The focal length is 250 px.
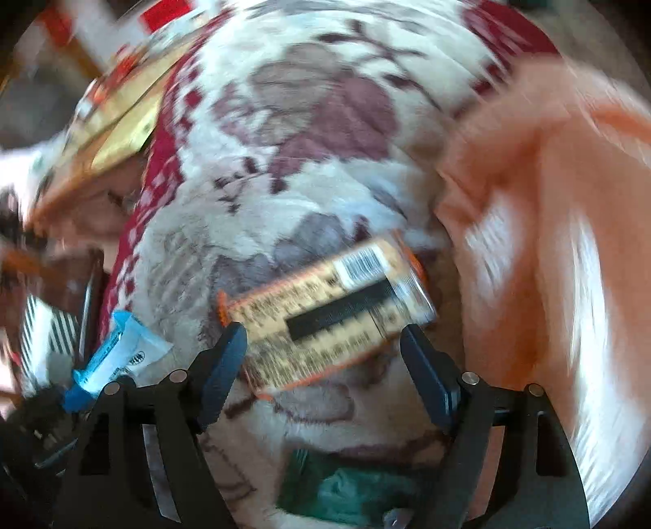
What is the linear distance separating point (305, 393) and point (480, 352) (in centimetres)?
9.6

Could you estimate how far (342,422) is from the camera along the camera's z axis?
120 mm

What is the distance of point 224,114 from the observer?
0.645 feet

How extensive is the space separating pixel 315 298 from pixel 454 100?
18.3 cm

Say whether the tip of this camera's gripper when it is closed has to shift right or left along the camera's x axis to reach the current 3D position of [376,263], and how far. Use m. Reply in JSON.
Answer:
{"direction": "right", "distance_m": 0.029}

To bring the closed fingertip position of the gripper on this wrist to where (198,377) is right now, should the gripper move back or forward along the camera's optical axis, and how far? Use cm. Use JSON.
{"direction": "back", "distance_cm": 5.8}

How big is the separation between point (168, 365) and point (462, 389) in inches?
6.92

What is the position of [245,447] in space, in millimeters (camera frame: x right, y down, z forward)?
(-46, 109, 117)

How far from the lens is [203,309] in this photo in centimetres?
15.4

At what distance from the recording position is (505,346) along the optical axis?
8.7 centimetres

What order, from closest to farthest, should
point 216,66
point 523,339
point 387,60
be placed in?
1. point 523,339
2. point 387,60
3. point 216,66

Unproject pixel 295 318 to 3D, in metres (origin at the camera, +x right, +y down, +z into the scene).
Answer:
(-0.014, 0.027, 0.128)

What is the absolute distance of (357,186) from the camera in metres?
0.183

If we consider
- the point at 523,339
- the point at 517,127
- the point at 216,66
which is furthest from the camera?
the point at 216,66

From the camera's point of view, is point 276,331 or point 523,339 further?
point 276,331

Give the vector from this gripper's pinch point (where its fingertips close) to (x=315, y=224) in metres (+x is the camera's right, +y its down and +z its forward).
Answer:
(-0.006, -0.063, 0.031)

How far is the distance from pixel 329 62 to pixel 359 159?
0.299 feet

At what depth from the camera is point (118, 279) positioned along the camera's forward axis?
191 millimetres

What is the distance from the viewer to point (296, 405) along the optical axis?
12.6 cm

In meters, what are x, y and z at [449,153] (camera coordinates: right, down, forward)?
(0.093, -0.083, 0.153)

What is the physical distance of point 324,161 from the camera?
19.9cm

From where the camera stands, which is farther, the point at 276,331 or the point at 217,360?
the point at 276,331

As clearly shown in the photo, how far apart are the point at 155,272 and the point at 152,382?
8.9cm

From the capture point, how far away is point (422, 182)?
7.09 inches

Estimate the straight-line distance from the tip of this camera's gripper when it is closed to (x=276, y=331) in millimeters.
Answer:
25

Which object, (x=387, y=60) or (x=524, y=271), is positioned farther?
(x=387, y=60)

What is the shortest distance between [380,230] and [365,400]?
103 mm
